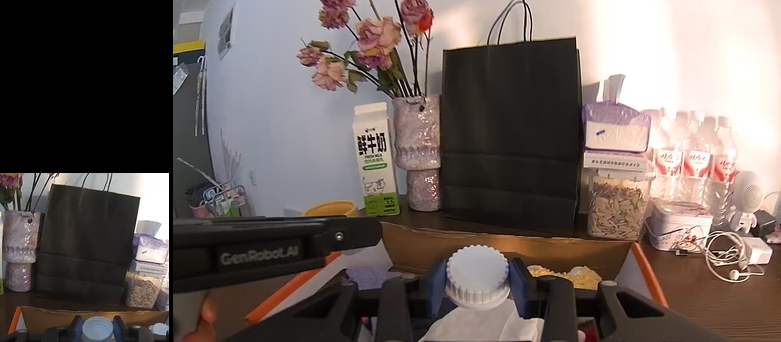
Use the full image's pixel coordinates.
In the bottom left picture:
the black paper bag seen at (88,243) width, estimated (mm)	256
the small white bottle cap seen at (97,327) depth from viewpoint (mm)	129
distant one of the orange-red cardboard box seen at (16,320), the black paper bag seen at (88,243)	black paper bag
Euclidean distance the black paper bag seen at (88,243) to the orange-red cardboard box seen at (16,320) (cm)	29.7
